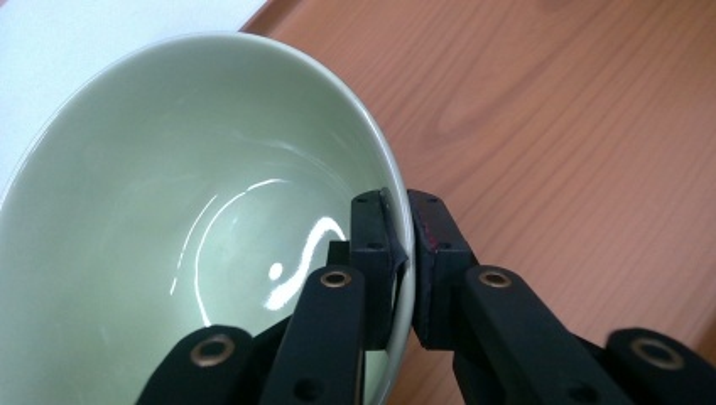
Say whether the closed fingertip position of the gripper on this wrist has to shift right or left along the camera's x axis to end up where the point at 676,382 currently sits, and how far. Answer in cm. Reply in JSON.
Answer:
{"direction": "right", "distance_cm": 3.4}

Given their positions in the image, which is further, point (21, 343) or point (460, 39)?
point (460, 39)

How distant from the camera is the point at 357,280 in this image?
70 millimetres

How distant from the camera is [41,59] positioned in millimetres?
232

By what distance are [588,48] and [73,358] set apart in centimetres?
25.6

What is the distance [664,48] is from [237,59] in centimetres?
20.6

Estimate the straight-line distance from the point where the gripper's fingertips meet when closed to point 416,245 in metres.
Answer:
0.03

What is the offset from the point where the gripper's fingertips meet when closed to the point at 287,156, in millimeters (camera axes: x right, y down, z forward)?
(-39, -27, 42)

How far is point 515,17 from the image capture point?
19.7cm

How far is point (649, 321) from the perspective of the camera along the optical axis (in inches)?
5.98

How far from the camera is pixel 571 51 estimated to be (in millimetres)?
188

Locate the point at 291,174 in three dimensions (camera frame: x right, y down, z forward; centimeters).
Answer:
(-3.0, -1.3, 16.3)

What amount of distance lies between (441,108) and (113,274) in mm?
166

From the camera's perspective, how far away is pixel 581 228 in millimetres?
165

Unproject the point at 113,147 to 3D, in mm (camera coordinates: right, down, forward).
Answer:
(-86, -20, 128)

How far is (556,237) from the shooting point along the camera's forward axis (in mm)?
166

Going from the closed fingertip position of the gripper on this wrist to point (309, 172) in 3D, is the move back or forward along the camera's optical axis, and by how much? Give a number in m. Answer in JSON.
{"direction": "forward", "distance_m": 0.044}

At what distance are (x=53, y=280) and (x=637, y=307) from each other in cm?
22.1

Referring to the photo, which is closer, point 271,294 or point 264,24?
point 271,294

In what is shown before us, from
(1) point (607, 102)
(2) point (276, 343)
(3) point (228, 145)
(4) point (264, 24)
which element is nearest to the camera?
(2) point (276, 343)

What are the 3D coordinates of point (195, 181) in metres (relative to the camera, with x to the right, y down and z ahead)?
(-0.072, -0.010, 0.161)

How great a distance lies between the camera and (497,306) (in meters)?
0.06

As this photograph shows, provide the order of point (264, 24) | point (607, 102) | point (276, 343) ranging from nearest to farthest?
point (276, 343) → point (607, 102) → point (264, 24)

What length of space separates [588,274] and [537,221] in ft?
0.10

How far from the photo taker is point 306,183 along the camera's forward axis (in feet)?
0.53

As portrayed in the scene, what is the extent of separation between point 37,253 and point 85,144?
37 mm
